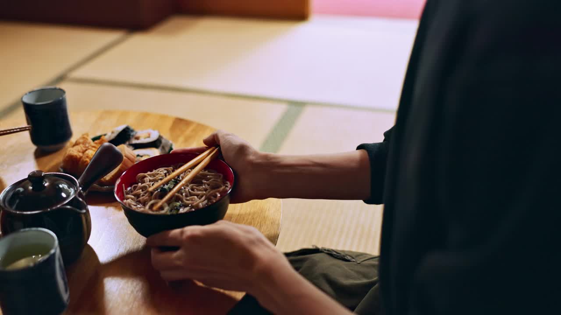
Q: Please determine how far apart the plate of food located at (124, 143) and the red and black lacquer bowl located at (172, 219) are.
A: 31.9 cm.
Q: Please determine how far apart the bowl of noodles located at (179, 206) and the surface at (444, 49) are.
A: 38.9 cm.
Q: Please determine how far apart the surface at (496, 265) and the surface at (535, 222) are.
A: 5.6 cm.
